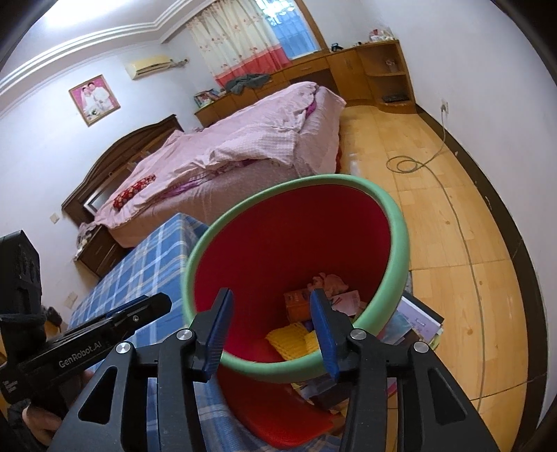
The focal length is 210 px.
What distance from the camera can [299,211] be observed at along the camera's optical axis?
307 mm

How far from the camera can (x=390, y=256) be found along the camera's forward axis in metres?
0.141

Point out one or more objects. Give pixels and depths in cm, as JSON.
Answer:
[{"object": "red bin", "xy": [289, 236], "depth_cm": 34.0}]

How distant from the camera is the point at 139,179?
1.796m

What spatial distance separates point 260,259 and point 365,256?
0.164 m

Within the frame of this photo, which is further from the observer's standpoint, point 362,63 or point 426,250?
point 362,63

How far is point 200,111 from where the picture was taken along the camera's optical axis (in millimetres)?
3041

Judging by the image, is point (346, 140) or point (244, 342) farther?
point (346, 140)

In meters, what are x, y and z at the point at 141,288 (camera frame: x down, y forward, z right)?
(0.092, 0.329, -0.238)

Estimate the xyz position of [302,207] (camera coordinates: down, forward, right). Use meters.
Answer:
(-0.043, 0.302, 0.041)

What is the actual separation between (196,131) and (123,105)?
1281 mm

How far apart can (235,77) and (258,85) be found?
620mm

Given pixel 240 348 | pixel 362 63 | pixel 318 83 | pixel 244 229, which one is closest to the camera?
pixel 240 348

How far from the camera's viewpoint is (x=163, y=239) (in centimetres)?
42.5

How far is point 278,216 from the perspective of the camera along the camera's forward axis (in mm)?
315

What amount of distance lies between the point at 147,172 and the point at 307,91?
167.2cm

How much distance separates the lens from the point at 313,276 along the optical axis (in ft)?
1.345

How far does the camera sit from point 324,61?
1.989 meters
